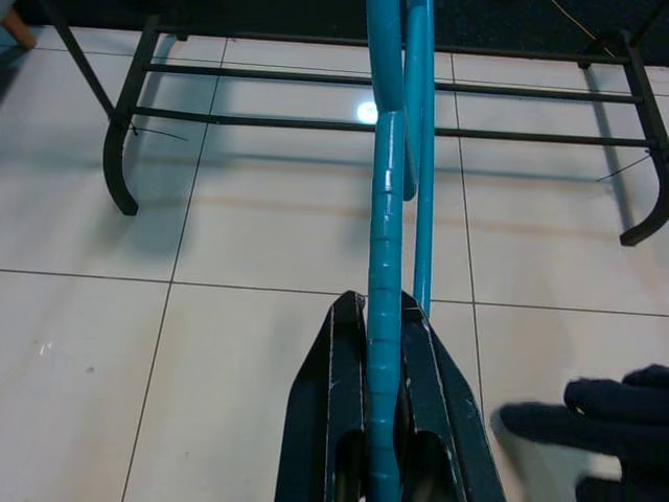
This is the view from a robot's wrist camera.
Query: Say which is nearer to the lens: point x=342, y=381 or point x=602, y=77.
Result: point x=342, y=381
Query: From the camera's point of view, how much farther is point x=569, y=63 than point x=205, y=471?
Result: ~40.4 cm
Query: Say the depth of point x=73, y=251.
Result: ~80.0 cm
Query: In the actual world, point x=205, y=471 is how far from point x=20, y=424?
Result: ~31.0 cm
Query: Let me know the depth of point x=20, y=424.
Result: ~67.5 cm
